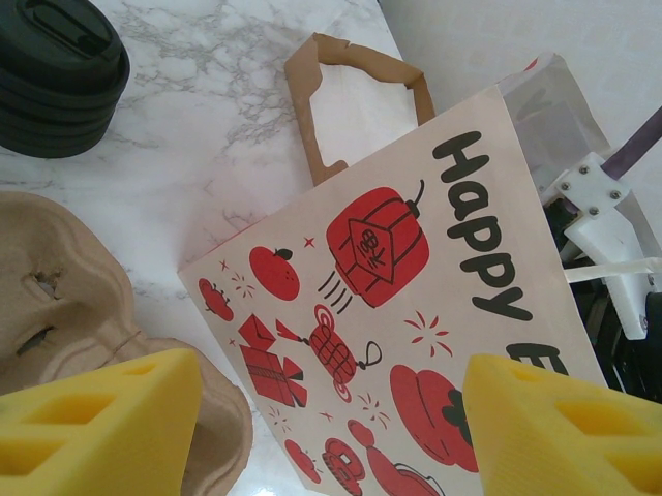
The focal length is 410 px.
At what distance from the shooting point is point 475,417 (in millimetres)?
89

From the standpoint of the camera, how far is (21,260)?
23.5 centimetres

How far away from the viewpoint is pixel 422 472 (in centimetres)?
23.4

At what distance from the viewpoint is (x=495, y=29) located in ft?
1.996

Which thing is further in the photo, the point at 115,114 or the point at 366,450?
the point at 115,114

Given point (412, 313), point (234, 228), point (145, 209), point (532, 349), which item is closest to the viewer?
point (532, 349)

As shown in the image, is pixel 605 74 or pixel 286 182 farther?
pixel 605 74

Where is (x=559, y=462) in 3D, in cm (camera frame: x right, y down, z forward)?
(3.3, 3.1, 5.7)

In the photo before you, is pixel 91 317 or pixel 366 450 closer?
pixel 91 317

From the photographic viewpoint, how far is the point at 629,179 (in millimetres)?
546

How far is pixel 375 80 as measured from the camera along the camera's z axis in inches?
21.00

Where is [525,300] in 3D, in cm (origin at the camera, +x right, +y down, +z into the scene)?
(7.8, 2.2, 16.1)

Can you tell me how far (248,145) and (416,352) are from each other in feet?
0.904

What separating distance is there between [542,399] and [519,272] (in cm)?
9.9

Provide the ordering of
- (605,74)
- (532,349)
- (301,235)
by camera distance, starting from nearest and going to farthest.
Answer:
(532,349), (301,235), (605,74)

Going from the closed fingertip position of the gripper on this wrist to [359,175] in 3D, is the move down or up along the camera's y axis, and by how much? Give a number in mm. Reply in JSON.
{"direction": "up", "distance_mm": 64}

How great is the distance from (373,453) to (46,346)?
0.668 ft

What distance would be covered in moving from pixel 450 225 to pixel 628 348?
89 millimetres

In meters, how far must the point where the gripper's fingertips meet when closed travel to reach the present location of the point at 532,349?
0.108

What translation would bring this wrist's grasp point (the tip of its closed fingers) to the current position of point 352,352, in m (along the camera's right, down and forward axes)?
(0.012, 0.032, 0.140)

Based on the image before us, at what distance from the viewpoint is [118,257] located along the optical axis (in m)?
0.292

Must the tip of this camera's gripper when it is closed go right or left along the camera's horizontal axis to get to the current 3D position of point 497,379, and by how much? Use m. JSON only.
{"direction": "right", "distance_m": 0.031}

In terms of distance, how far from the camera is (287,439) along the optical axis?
318mm

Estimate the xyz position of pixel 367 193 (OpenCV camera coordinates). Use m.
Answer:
(0.018, -0.025, 0.194)

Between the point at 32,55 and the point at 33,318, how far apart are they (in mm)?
148

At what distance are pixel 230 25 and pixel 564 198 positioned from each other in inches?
15.46

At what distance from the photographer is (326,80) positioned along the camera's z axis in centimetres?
46.5
